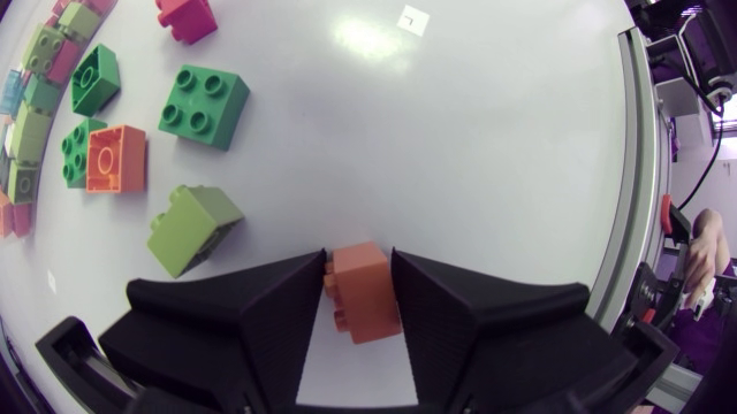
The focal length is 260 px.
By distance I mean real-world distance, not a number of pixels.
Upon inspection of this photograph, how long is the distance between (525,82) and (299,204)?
14.9 cm

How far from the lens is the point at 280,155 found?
11.2 cm

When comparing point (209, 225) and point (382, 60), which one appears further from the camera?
point (382, 60)

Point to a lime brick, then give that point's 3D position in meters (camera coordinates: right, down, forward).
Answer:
(192, 228), at (-0.058, 0.014, 0.078)

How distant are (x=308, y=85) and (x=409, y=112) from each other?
49mm

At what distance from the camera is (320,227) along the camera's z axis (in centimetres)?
11.5

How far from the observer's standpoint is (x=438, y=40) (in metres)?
0.121

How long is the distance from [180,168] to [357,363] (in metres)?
0.135

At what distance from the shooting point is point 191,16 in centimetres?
8.7

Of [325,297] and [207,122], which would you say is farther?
[325,297]

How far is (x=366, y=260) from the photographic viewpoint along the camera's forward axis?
0.095 m

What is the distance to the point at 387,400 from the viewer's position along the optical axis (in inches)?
4.66

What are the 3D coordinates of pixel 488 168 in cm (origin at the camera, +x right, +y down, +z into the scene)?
(6.8, -1.0, 12.4)

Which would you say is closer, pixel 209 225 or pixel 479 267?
pixel 209 225

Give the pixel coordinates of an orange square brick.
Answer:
(114, 160)

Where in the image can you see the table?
[461,137]

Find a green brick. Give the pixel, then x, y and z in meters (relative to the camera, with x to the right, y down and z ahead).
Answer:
(203, 106), at (-0.064, -0.034, 0.091)

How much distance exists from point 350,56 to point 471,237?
0.356ft

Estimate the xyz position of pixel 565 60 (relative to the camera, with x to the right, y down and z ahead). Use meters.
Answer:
(0.160, -0.098, 0.134)

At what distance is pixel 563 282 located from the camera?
0.438ft

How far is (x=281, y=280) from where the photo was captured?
0.065 meters
